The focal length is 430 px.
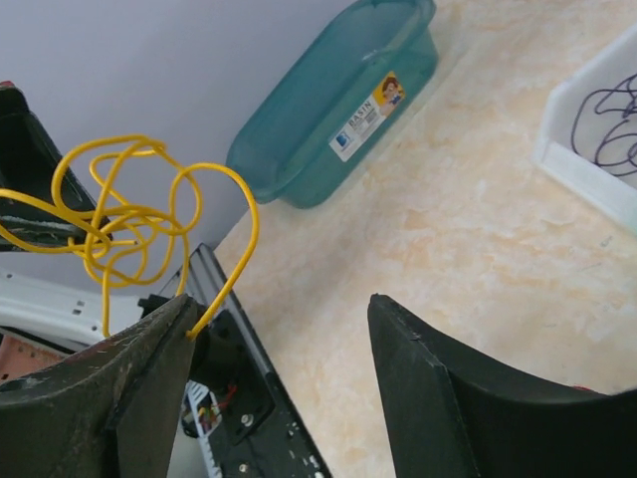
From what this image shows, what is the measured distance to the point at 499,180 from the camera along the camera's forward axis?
1.493 ft

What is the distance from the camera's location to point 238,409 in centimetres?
50.7

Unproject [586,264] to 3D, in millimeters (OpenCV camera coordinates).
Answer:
(217, 21, 357)

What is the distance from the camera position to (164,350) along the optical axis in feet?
0.353

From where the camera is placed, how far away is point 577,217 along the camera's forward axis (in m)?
0.382

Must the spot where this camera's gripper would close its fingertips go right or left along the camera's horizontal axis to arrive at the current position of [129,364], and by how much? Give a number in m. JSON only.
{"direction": "left", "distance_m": 0.027}

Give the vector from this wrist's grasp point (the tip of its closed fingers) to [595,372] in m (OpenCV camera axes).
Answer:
(0.210, 0.074, 0.167)

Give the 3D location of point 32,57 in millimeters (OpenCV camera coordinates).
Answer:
(-402, -255, 580)

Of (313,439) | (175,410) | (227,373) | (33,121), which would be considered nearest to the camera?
(175,410)

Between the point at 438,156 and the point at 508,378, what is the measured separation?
48.0cm

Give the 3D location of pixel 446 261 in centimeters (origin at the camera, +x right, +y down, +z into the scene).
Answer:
(13.0, 2.3, 44.5)

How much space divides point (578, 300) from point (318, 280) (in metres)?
0.290

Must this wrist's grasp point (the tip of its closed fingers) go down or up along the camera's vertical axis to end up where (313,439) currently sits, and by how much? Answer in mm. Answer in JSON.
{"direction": "down", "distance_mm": 183}

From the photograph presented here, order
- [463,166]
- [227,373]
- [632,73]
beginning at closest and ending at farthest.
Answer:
[632,73], [463,166], [227,373]

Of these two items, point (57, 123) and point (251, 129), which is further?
point (251, 129)

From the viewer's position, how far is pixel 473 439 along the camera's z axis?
68 mm

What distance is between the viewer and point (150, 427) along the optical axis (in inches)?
3.85

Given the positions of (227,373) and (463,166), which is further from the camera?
(227,373)

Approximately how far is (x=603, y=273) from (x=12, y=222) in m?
0.390

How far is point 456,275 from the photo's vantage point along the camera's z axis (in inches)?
16.89

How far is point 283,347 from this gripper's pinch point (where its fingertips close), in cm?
40.1

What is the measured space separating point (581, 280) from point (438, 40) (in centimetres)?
45.0

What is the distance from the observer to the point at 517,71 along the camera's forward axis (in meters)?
0.518

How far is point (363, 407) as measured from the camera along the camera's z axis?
41.8 cm

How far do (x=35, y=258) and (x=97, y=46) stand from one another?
35.5 cm

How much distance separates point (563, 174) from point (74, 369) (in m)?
0.396

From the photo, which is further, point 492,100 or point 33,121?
point 492,100
